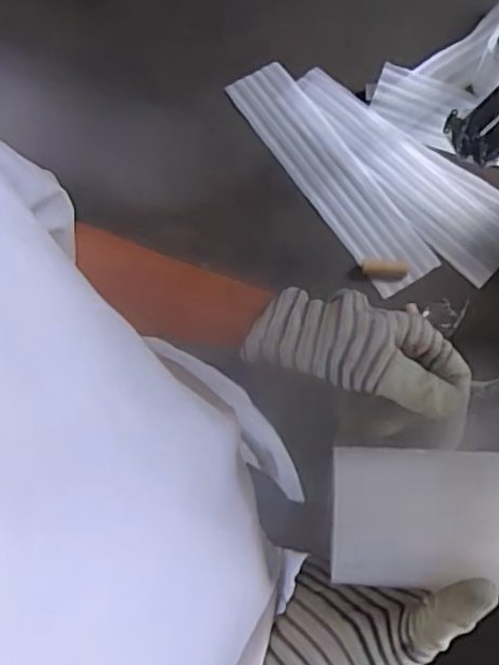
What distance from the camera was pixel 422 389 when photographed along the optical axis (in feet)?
1.194

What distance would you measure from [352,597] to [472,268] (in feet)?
4.057

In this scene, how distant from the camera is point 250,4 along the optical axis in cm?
185.8

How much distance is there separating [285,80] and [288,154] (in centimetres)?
18.4

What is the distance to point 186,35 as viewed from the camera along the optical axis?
188.2 cm

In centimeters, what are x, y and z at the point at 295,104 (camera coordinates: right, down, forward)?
(11.5, -57.3, 161.5)

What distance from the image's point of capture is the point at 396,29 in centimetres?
178.5

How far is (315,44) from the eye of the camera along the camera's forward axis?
6.005 ft

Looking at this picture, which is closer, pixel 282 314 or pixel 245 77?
pixel 282 314

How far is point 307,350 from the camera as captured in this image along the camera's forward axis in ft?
1.228

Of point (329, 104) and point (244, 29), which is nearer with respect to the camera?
point (329, 104)

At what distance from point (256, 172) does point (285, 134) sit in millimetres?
124

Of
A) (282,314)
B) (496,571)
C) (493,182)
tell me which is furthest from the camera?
(493,182)

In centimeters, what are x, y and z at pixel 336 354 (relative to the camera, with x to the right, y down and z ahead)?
(4.9, 1.2, 36.5)

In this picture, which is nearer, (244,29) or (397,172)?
(397,172)

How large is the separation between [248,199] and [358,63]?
1.795 ft

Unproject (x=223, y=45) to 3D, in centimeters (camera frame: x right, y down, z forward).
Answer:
(-7.7, -84.0, 187.9)

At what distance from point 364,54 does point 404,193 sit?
520mm

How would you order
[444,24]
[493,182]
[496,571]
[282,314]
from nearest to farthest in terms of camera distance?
[496,571] → [282,314] → [493,182] → [444,24]

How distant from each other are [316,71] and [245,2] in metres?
0.409

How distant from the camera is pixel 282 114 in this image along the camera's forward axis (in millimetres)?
1613

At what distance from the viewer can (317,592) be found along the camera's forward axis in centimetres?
38.0

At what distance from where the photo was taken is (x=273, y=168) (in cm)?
164.7
